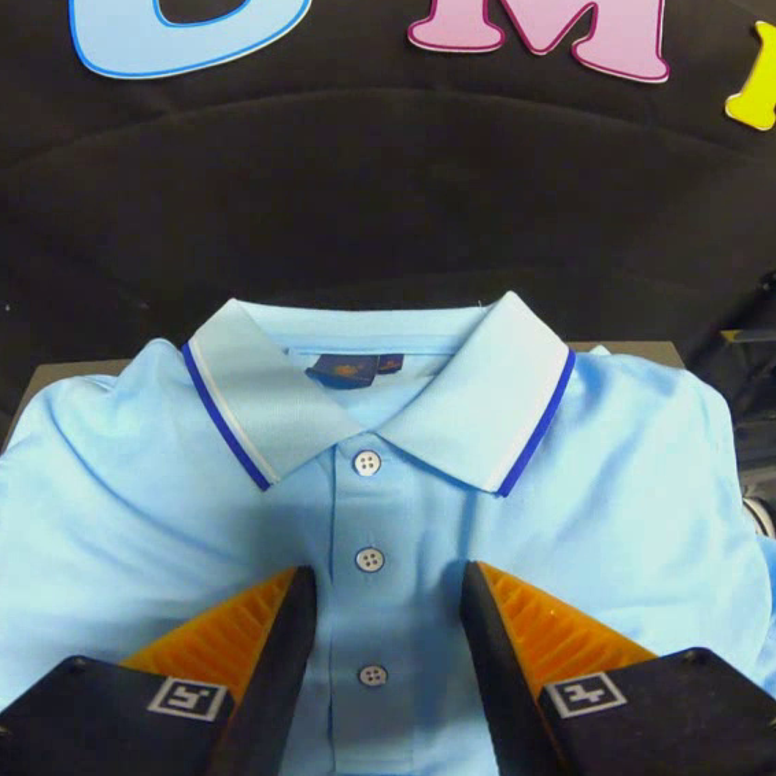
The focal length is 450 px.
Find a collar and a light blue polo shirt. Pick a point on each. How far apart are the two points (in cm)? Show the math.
Collar: pixel (469, 427), depth: about 16.2 cm
Light blue polo shirt: pixel (195, 475), depth: about 15.8 cm
Offset in the image plane: about 10.6 cm
Depth offset = 16.2 - 15.8 = 0.4 cm
Straight-line distance = sqrt(offset in the image plane^2 + depth offset^2) = sqrt(10.6^2 + 0.4^2) = 10.6 cm
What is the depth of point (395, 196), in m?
0.552
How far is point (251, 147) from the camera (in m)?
0.455
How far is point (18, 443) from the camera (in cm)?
15.8
